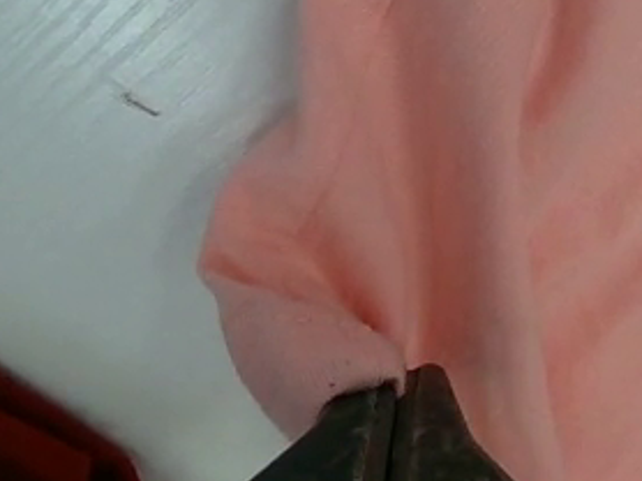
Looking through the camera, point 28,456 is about 16.9 cm away.
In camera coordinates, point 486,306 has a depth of 16.1 cm.
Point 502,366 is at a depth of 16.5 cm.
